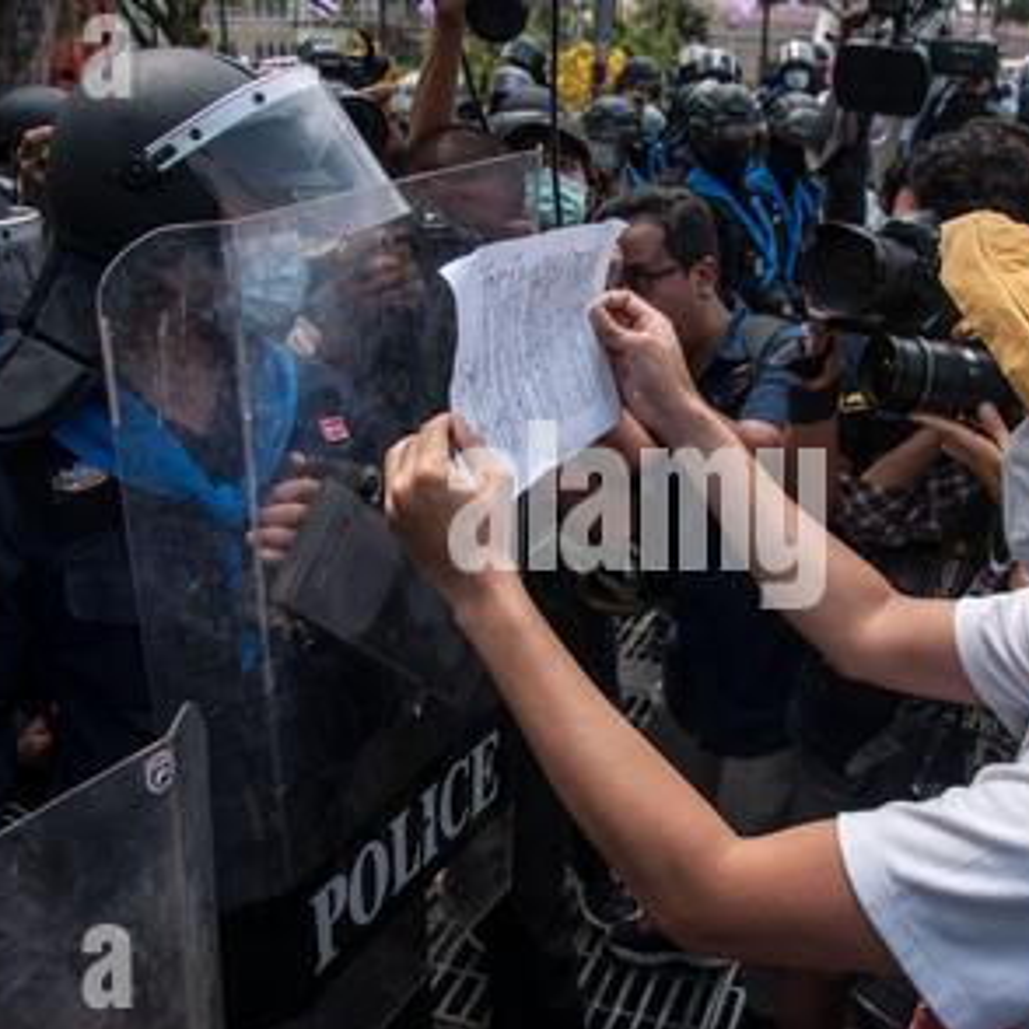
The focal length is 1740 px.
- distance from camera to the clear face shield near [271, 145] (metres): 1.72
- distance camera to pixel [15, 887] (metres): 1.20
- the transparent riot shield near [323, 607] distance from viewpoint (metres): 1.54
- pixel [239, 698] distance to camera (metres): 1.51
